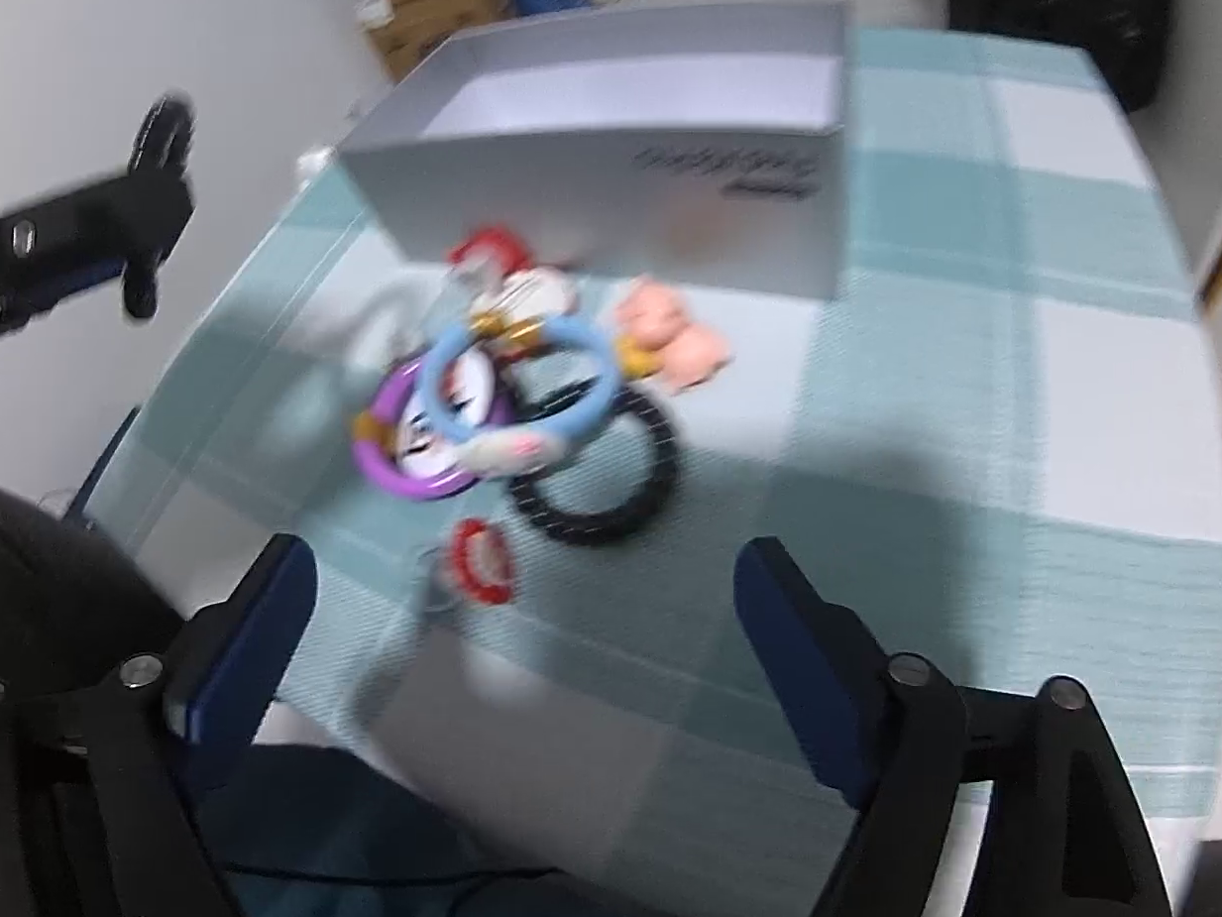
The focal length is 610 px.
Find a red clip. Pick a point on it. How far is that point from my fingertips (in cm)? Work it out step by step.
Where the fingertips would meet: at (533, 543), depth: about 12.9 cm
Red clip: at (480, 560), depth: about 14.7 cm
Ahead = object depth - fingertip depth = 14.7 - 12.9 = 1.8 cm
Right of the fingertips: about -1.3 cm
Down from the fingertips: about 1.0 cm
Distance = sqrt(ahead^2 + right^2 + down^2) = sqrt(1.8^2 + (-1.3)^2 + 1.0^2) = 2.4 cm
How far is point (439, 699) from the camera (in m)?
0.14
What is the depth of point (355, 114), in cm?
113.6
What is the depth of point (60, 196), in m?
0.09
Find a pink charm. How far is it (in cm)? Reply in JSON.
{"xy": [676, 337], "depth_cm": 16.7}
